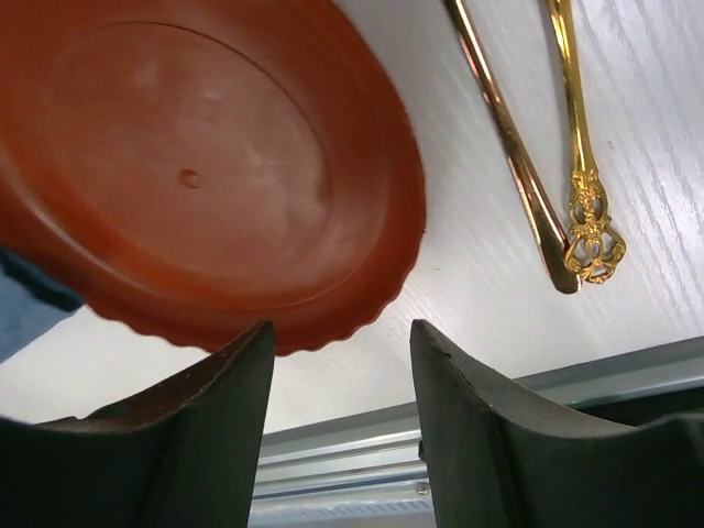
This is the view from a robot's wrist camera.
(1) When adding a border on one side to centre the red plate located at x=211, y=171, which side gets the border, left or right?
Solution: left
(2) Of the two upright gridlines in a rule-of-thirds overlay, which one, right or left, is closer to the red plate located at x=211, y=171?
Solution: left
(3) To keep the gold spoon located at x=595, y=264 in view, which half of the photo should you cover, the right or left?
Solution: left
